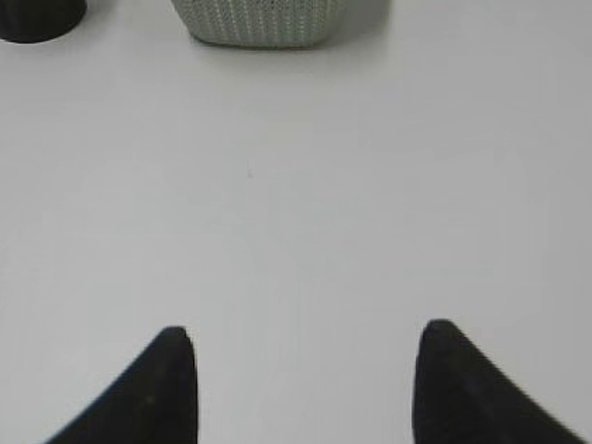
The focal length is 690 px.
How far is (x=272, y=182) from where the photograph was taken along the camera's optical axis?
1.459ft

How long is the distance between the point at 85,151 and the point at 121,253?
0.094 m

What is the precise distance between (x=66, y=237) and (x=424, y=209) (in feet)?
0.719

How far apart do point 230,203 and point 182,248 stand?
0.043 metres

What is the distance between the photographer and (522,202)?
424 mm

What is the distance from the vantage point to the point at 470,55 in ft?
1.687

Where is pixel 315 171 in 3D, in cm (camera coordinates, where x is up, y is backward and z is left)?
(3.3, -44.9, -1.2)

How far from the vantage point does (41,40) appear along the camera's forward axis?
0.550m

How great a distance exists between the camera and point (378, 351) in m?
0.366

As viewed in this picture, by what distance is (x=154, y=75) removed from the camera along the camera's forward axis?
1.698 ft

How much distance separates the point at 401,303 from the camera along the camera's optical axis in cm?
38.3

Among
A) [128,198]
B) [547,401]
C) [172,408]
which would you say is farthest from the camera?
[128,198]

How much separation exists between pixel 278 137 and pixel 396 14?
0.528ft

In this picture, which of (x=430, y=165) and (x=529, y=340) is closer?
(x=529, y=340)

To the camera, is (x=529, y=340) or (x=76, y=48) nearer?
(x=529, y=340)

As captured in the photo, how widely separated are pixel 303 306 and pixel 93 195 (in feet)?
0.522

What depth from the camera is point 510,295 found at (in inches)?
15.08

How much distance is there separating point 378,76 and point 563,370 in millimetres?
249

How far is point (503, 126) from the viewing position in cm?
46.6

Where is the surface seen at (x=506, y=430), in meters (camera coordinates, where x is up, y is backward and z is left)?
(-0.025, -0.083, -0.025)

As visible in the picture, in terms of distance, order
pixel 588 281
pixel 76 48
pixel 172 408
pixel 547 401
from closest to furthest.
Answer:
pixel 172 408
pixel 547 401
pixel 588 281
pixel 76 48

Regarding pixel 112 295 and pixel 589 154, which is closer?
pixel 112 295

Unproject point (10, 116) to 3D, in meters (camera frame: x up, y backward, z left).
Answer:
(0.074, -0.496, 0.200)
